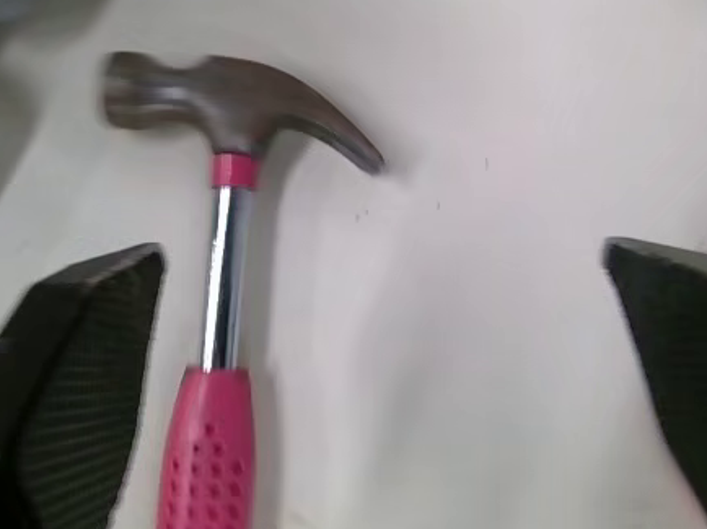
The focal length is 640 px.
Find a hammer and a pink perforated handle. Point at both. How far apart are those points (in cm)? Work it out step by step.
Hammer: at (240, 103), depth ≈ 15.8 cm
Pink perforated handle: at (207, 454), depth ≈ 14.9 cm
Gap in the image plane ≈ 8.4 cm
Depth gap = 15.8 - 14.9 = 0.9 cm
Straight-line distance = √(gap in the image plane² + depth gap²) = √(8.4² + 0.9²) = 8.4 cm
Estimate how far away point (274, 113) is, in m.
0.159
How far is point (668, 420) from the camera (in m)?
0.083
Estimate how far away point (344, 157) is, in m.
0.168
